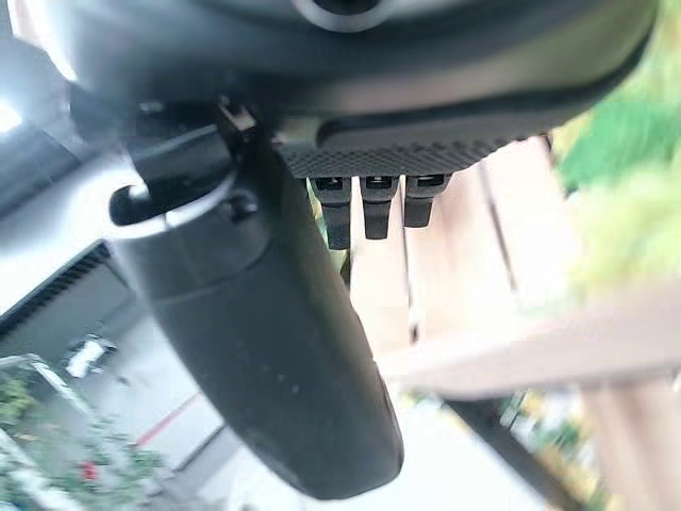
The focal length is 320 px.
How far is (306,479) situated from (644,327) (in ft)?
0.472

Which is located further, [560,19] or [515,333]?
[515,333]

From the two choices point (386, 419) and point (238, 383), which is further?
point (386, 419)

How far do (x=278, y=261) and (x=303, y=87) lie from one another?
0.031 metres

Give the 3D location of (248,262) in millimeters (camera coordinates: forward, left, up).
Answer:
(62, 17, 1)

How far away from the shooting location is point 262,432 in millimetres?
90

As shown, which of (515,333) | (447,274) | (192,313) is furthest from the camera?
(447,274)

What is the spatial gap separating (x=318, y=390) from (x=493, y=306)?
0.279 m

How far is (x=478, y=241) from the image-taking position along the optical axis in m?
0.349

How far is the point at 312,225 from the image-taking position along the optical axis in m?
0.073

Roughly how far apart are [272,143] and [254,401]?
0.198 ft

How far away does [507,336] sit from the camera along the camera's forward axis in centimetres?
15.3

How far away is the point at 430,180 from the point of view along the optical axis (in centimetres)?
12.1

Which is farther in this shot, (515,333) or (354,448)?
(515,333)

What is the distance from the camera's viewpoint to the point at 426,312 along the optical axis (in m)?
0.338

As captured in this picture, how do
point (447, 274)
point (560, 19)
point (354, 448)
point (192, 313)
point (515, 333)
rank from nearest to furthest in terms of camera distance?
1. point (560, 19)
2. point (192, 313)
3. point (354, 448)
4. point (515, 333)
5. point (447, 274)

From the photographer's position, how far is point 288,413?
0.084 meters

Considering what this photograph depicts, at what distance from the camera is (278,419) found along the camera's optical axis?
8.5 centimetres

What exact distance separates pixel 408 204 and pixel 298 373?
0.098 m

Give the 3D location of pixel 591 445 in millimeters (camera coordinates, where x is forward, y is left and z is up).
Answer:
(363, -289, -207)

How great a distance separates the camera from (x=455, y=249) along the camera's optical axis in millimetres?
372

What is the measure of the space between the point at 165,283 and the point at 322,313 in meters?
0.034

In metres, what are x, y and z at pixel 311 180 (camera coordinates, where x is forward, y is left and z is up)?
(0.110, 0.009, 0.029)
